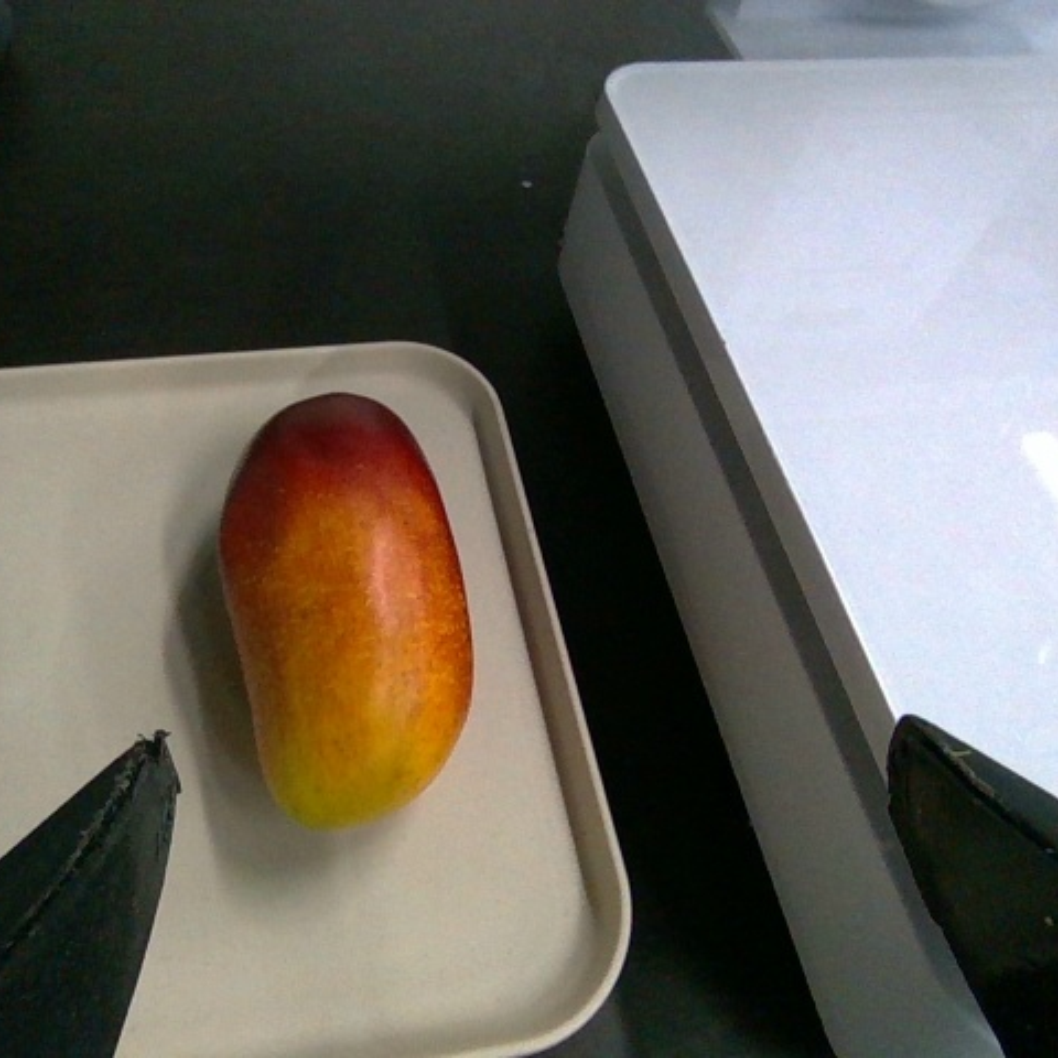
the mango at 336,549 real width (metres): 0.057
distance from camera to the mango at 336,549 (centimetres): 21.0
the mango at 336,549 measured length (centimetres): 10.9
